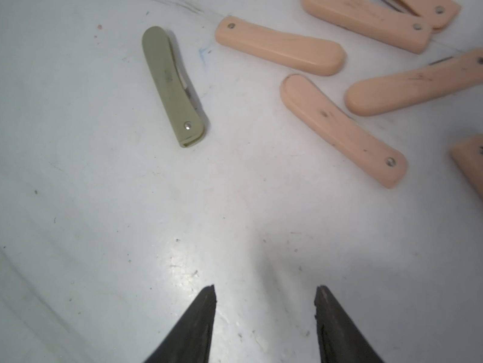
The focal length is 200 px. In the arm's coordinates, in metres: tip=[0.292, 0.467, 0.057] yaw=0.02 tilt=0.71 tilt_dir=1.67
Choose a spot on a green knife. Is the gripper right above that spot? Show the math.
Green knife: pixel (186, 122)
Going straight down, the gripper lands at: (269, 280)
Error right in the image ~ -0.061 m
Error up in the image ~ 0.100 m
Image right, in the arm's axes = (cos(yaw), sin(yaw)) = (cos(0.02), sin(0.02)) = (1.000, 0.020)
Image up, in the arm's axes = (-sin(yaw), cos(yaw)) = (-0.020, 1.000)
Move = error right * image right + error up * image up = -0.061 * (1.000, 0.020) + 0.100 * (-0.020, 1.000) = (-0.063, 0.099) m
New position = tip + move = (0.292, 0.467) + (-0.063, 0.099) = (0.229, 0.566) m
Length of the move = sqrt((-0.063)**2 + 0.099**2) = 0.117 m
Lined up (within 0.02 m)? 0.117 >= 0.02, so no
